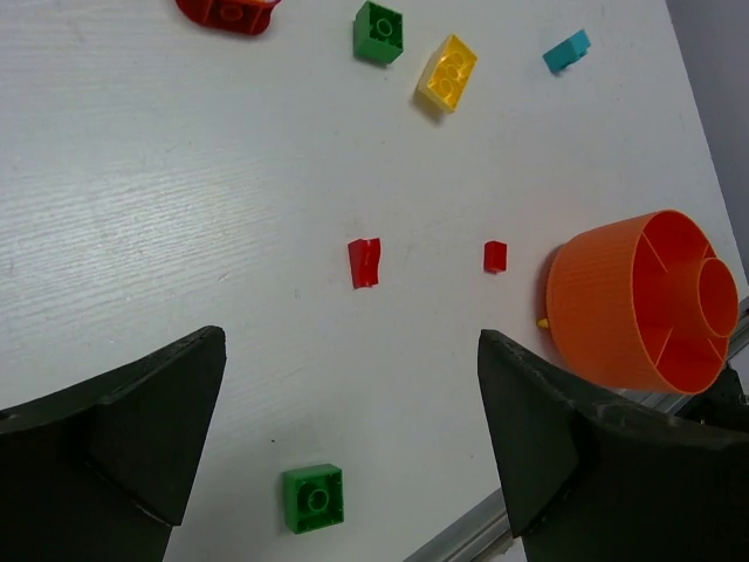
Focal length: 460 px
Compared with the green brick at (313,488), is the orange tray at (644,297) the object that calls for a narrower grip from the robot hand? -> No.
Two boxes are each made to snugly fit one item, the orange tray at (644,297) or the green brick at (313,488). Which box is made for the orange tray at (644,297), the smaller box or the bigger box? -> The bigger box.
